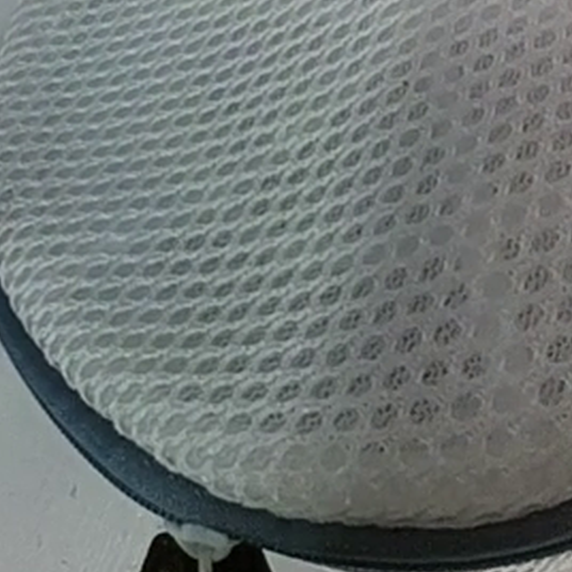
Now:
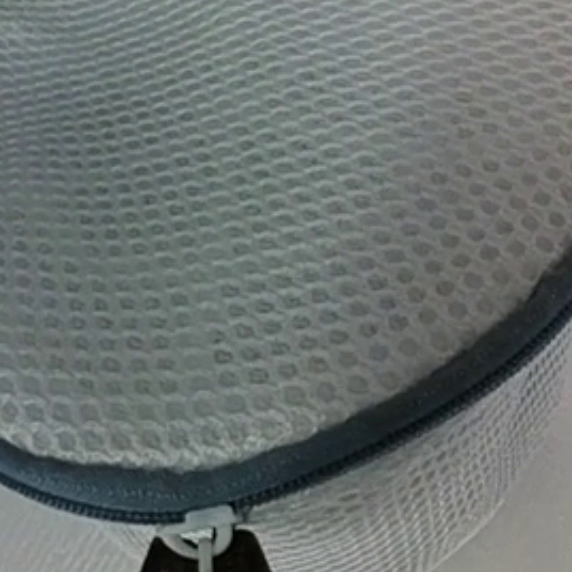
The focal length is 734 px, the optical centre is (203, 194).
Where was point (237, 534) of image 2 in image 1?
on the gripper
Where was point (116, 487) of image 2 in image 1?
on the gripper
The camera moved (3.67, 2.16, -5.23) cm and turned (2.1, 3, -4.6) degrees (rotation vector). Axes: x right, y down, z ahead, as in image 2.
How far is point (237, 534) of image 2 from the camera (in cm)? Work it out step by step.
Match in image 1: it moves with the camera, so can't triangulate
Estimated depth ≈ 8.9 cm
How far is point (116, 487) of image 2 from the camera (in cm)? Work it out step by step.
Match in image 1: it moves with the camera, so can't triangulate
Estimated depth ≈ 8.4 cm
